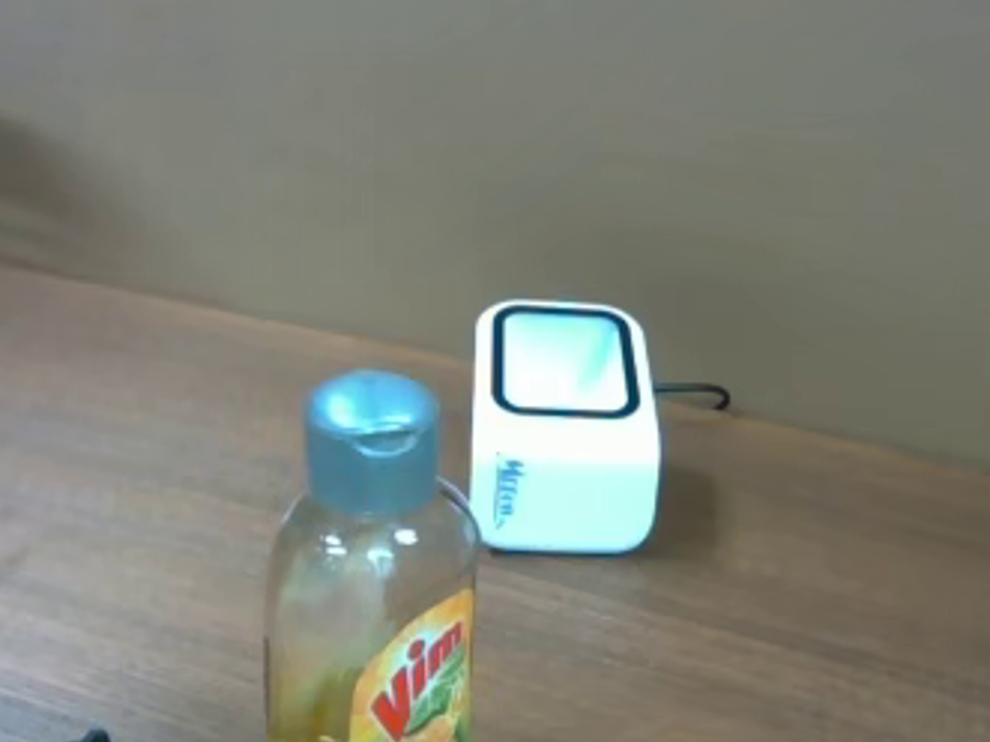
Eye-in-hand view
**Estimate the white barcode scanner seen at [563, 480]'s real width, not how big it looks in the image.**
about 8.6 centimetres

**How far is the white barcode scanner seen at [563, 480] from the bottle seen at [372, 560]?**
about 22.9 centimetres

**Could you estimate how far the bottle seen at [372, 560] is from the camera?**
about 22.9 centimetres

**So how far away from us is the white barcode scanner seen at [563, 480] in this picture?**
about 45.5 centimetres

